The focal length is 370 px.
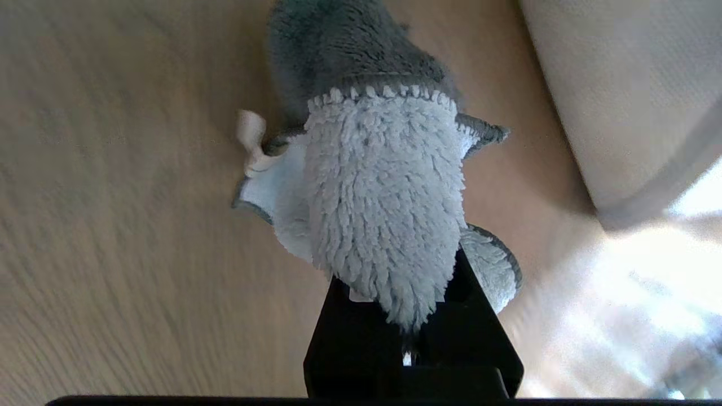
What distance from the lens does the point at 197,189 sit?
228mm

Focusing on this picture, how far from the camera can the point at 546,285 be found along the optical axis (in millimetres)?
448

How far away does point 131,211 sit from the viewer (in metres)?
0.217

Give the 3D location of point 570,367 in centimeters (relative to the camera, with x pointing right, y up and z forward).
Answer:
(32.6, -25.1, 57.3)

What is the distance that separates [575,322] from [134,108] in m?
0.573

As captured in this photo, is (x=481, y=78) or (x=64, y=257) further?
(x=481, y=78)

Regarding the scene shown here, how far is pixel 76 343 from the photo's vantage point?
233 millimetres

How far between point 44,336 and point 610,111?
1.340 ft

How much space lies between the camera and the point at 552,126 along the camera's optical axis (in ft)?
1.098

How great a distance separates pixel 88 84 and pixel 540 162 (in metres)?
0.349

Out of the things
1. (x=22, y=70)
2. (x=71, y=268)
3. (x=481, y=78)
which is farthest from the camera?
(x=481, y=78)

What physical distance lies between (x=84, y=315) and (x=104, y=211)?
0.234 feet

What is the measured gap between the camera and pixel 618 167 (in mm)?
306

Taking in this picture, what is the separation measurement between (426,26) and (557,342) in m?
0.482

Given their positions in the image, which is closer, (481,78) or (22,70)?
(22,70)

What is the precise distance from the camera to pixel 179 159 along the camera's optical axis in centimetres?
21.7

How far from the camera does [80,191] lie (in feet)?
0.661

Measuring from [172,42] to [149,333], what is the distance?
0.190 m

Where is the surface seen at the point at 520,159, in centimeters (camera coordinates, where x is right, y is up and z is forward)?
(14.6, 4.4, 33.8)

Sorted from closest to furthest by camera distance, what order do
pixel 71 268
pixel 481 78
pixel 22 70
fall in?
pixel 22 70 → pixel 71 268 → pixel 481 78

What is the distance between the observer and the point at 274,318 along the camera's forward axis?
11.63 inches

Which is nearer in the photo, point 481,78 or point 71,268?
point 71,268

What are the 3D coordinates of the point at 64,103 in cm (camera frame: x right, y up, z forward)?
(-15.1, 5.3, 18.4)
